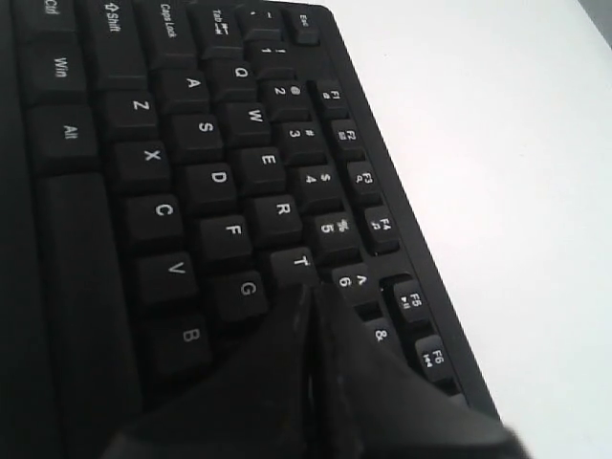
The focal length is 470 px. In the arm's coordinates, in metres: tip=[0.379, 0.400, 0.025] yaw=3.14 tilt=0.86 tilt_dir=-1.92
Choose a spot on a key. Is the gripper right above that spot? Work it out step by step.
Key: at (60, 131)
Spot straight below the gripper: (284, 353)
Offset right in the image ≈ -0.070 m
Offset up in the image ≈ 0.059 m
Image right, in the arm's axes = (cos(yaw), sin(yaw)) = (cos(3.14), sin(3.14)) = (-1.000, 0.002)
Image up, in the arm's axes = (-sin(yaw), cos(yaw)) = (-0.002, -1.000)
Move = offset right * image right + offset up * image up = -0.070 * (-1.000, 0.002) + 0.059 * (-0.002, -1.000) = (0.070, -0.059) m
Goal = tip + move = (0.379, 0.400) + (0.070, -0.059) = (0.449, 0.341) m
Length of the move = sqrt(0.070^2 + (-0.059)^2) = 0.092 m
Lined up (within 0.02 m)? 0.092 >= 0.02, so no
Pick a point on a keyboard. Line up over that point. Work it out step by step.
Keyboard: at (196, 166)
Spot straight below the gripper: (284, 353)
Offset right in the image ≈ -0.031 m
Offset up in the image ≈ 0.055 m
Image right, in the arm's axes = (cos(yaw), sin(yaw)) = (cos(3.14), sin(3.14)) = (-1.000, 0.002)
Image up, in the arm's axes = (-sin(yaw), cos(yaw)) = (-0.002, -1.000)
Move = offset right * image right + offset up * image up = -0.031 * (-1.000, 0.002) + 0.055 * (-0.002, -1.000) = (0.031, -0.055) m
Goal = tip + move = (0.379, 0.400) + (0.031, -0.055) = (0.410, 0.345) m
Length of the move = sqrt(0.031^2 + (-0.055)^2) = 0.063 m
Lined up already (within 0.02 m)? 0.063 >= 0.02, so no
